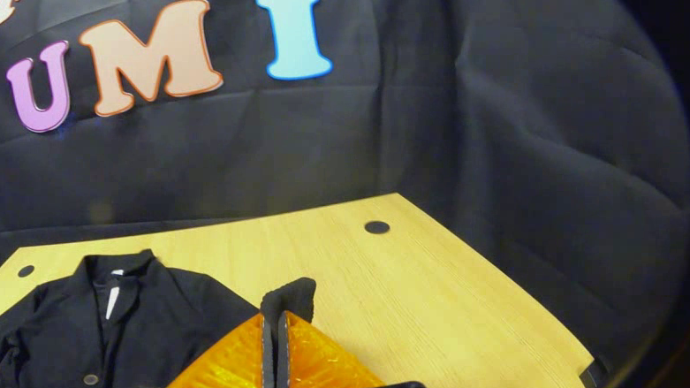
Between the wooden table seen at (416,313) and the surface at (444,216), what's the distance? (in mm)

639 millimetres.

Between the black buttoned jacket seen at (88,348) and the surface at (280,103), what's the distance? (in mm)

717 millimetres.

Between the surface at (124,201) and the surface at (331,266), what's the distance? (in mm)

647 millimetres.

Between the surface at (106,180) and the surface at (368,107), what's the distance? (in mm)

770 millimetres.

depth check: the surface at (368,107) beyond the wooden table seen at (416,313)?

Yes.

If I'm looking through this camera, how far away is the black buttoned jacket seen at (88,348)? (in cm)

22.8 centimetres.

